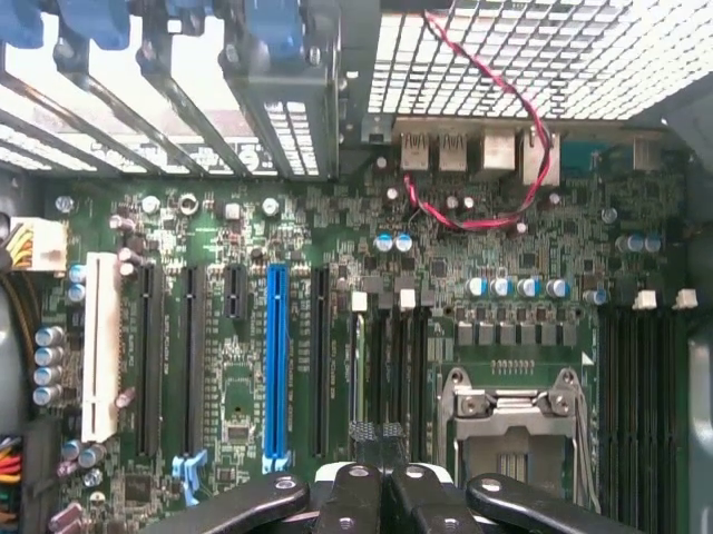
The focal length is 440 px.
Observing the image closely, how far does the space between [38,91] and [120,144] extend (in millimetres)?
45

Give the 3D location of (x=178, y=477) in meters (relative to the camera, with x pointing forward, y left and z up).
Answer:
(0.211, 0.086, -0.100)

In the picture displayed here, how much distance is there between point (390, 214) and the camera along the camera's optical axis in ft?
0.718

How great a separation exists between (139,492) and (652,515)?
253mm

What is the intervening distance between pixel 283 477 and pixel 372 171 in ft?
0.523

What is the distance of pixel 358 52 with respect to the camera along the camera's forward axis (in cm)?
13.3

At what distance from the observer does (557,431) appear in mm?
210

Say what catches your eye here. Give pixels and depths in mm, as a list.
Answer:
- green circuit-board motherboard [467,238]: 220 mm
- perforated metal grille [524,55]: 133 mm

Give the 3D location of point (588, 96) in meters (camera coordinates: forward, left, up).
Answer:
(0.164, -0.088, 0.066)

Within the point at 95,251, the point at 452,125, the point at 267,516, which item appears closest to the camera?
the point at 267,516

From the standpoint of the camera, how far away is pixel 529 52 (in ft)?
0.435

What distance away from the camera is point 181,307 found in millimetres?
212

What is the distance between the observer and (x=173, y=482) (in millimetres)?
211

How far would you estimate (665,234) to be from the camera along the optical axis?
0.224m

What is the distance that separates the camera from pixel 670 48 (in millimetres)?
129

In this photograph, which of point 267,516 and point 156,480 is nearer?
point 267,516

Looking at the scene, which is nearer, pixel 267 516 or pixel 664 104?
pixel 267 516

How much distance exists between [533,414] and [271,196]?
0.166 m
